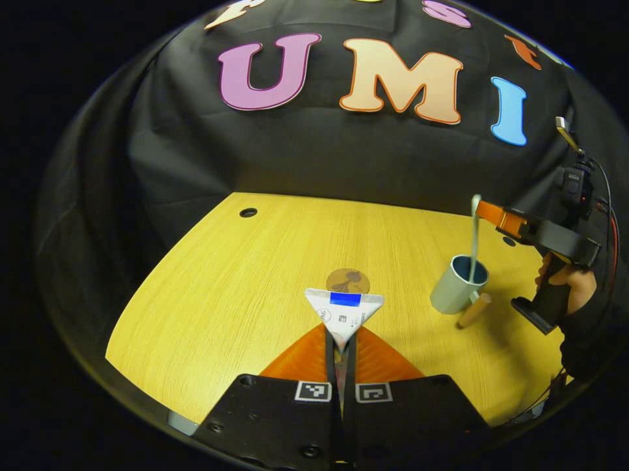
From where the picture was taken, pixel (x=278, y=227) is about 21.8 in away.
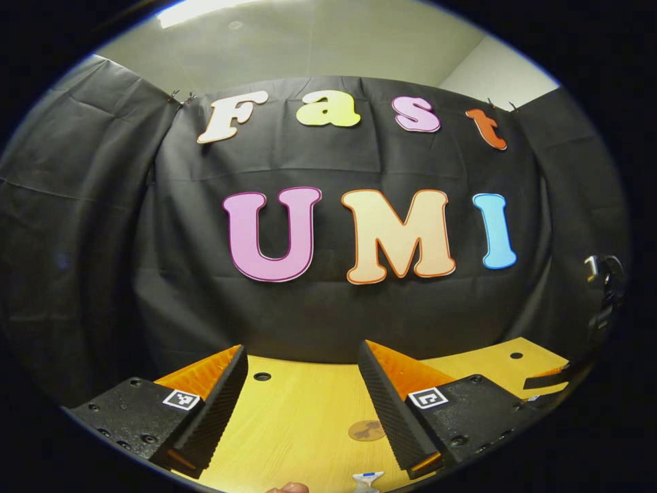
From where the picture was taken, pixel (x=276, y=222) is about 24.5 in away.
